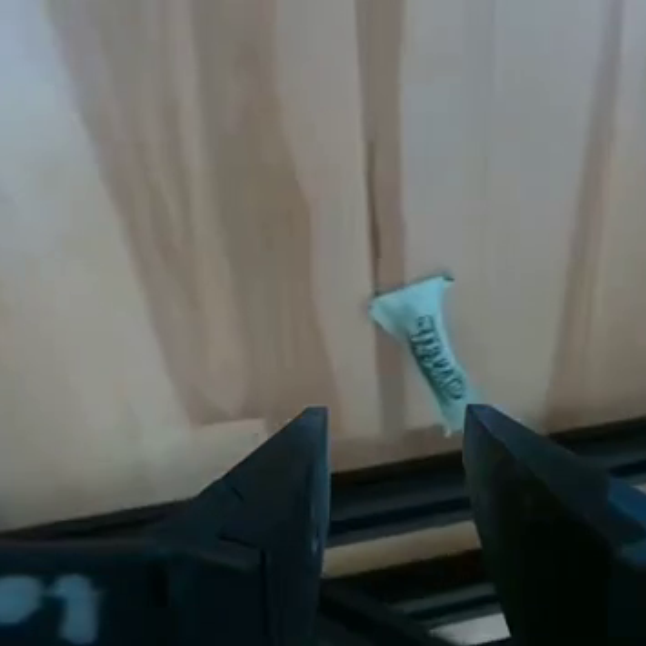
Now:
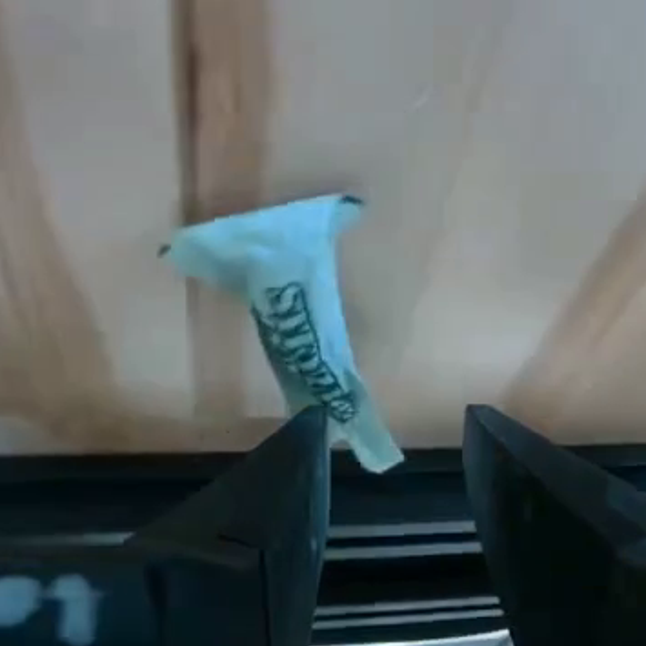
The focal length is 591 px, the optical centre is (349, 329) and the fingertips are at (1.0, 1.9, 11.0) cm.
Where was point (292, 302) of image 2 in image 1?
[427, 325]
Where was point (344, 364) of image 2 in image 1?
[457, 364]
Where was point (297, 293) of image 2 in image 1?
[429, 320]
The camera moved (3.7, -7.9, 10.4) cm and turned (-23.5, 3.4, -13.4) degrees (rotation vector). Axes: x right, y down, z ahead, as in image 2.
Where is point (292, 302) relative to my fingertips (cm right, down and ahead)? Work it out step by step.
In image 1: (427, 325)
Lens distortion: small
Without the rotation = (427, 325) rotated by (23.5, -3.4, 13.4) degrees = (425, 87)
Parallax in y = 87 - 302 = -215 px
Pixels from centre = 87 - 329 = -242 px
Depth = (focal length · move down - pixels from centre · move ahead) / parallax = (591 · (-7.9) - (-242) · 10.4) / (-215) = (-4668.9 - (-2516.8)) / (-215) = -2152.1 / (-215) = 10.0 cm
Right of the camera = (x - centre x) · depth / focal length = (292 - 349) · 10.0 / 591 = -1.0 cm
Down from the camera = (y - centre y) · depth / focal length = (302 - 329) · 10.0 / 591 = -0.5 cm
From the fingertips = (right, down, depth) - fingertips = (-1.0, -0.5, 10.0) - (1.0, 1.9, 11.0) = (-2.0, -2.4, -1.0) cm
Is that point where the fingertips would close? no
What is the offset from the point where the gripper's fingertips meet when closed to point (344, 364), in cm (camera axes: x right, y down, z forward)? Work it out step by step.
In image 1: (457, 364)
Lens distortion: small
Without the rotation = (457, 364) rotated by (23.5, -3.4, 13.4) degrees = (444, 138)
Parallax in y = 138 - 364 = -226 px
Pixels from centre = 138 - 329 = -191 px
Depth = (focal length · move down - pixels from centre · move ahead) / parallax = (591 · (-7.9) - (-191) · 10.4) / (-226) = (-4668.9 - (-1986.4)) / (-226) = -2682.5 / (-226) = 11.9 cm
Right of the camera = (x - centre x) · depth / focal length = (344 - 349) · 11.9 / 591 = -0.1 cm
Down from the camera = (y - centre y) · depth / focal length = (364 - 329) · 11.9 / 591 = 0.7 cm
From the fingertips = (right, down, depth) - fingertips = (-0.1, 0.7, 11.9) - (1.0, 1.9, 11.0) = (-1.1, -1.2, 0.9) cm
Is that point where the fingertips would close? maybe
